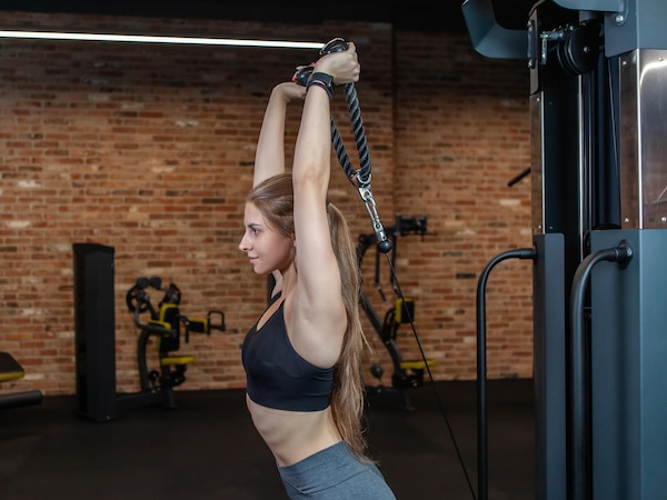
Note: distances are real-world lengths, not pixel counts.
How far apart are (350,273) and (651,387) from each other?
92cm

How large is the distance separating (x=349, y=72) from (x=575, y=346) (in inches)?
35.3

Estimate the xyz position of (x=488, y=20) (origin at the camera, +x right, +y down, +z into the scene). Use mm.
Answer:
(514, -761, 2704)

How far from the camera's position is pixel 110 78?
276 inches

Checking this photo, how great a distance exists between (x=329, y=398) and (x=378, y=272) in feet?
15.9

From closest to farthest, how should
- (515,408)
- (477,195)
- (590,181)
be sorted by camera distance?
(590,181) → (515,408) → (477,195)

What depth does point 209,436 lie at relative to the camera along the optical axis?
18.3 ft

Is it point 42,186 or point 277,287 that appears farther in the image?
point 42,186

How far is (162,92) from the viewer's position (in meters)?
7.10

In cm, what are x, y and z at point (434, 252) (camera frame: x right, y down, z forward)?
(93, 3, 753)

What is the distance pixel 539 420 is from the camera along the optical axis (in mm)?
2586

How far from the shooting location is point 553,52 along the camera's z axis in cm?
263

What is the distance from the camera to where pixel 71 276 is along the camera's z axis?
6930mm

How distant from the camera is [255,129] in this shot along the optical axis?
23.7 ft

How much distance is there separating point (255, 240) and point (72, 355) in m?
5.55

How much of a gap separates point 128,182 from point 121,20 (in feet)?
4.54

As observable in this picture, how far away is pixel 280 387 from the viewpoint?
5.85ft

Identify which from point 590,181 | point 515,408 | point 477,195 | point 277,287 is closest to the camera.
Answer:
point 277,287

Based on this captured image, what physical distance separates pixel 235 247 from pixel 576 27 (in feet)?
16.6

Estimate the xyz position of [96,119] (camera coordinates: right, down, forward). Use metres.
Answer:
(-2.03, -1.12, 6.99)

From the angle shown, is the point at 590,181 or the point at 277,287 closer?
the point at 277,287

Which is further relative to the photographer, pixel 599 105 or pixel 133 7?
pixel 133 7

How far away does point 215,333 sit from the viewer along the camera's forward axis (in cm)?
717
